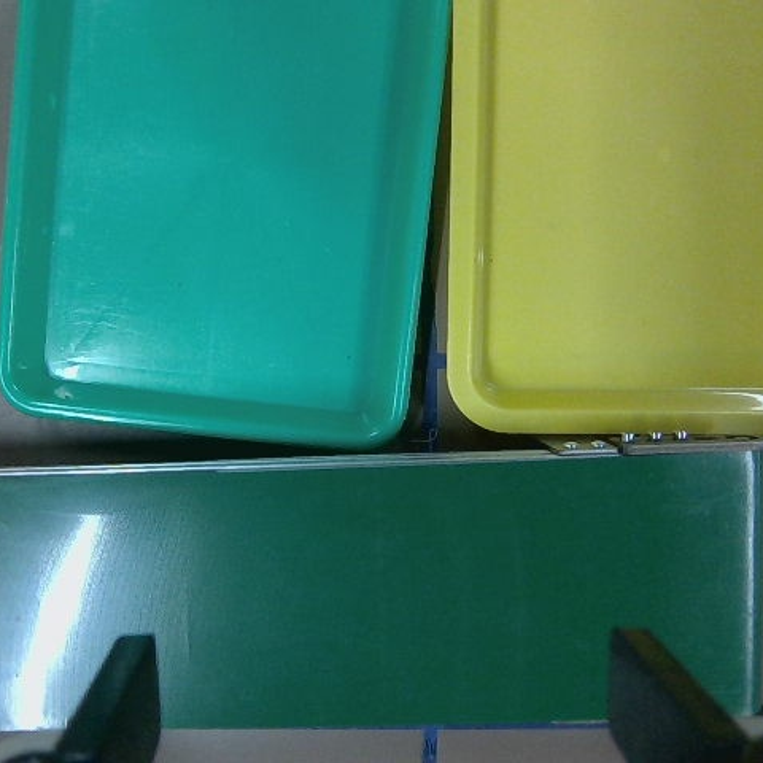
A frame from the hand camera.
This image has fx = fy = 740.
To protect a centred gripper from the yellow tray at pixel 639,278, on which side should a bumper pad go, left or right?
right
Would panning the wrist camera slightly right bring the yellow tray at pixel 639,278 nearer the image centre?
yes
